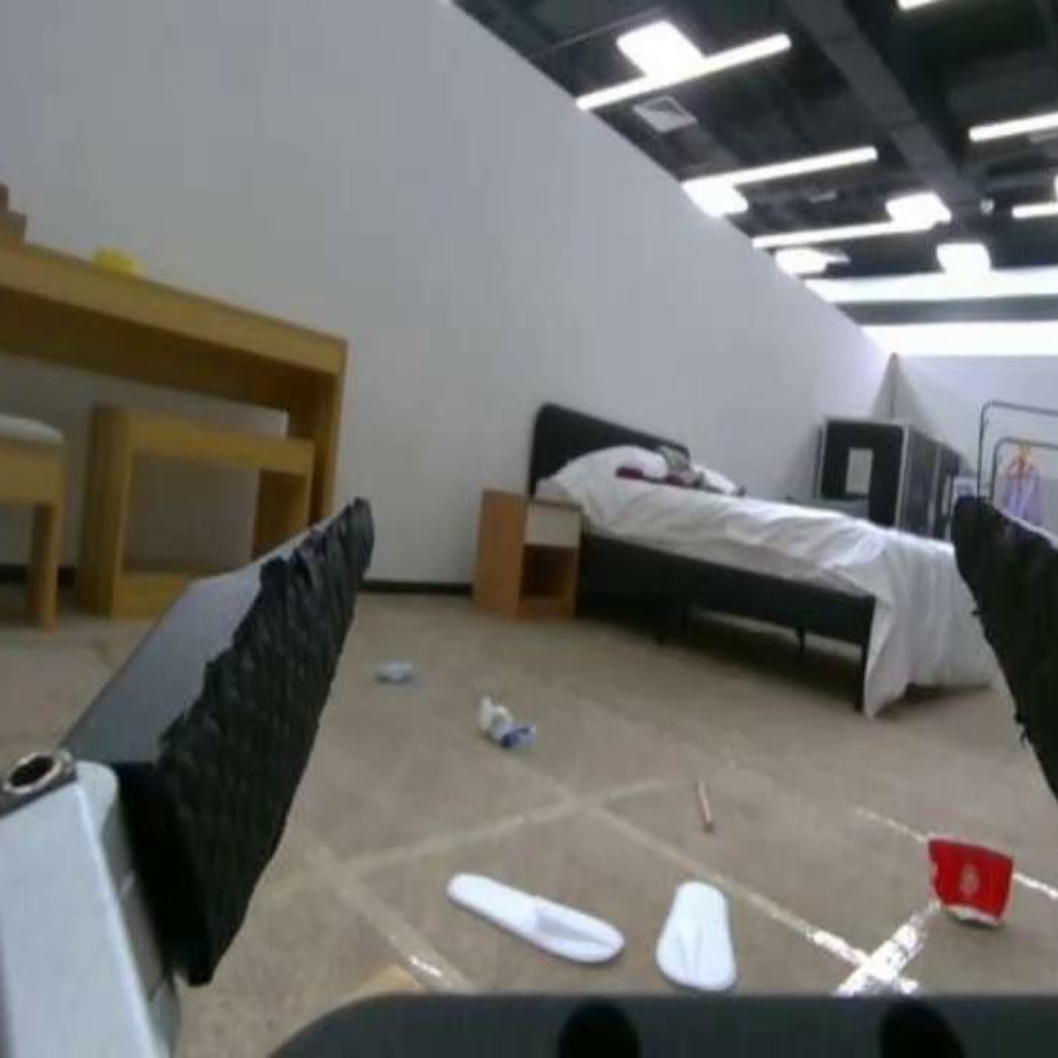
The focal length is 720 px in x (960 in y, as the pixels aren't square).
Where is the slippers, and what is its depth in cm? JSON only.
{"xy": [535, 919], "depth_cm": 97.5}
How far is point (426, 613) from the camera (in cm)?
297.4
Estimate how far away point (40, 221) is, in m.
2.227
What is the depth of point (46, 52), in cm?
221.1
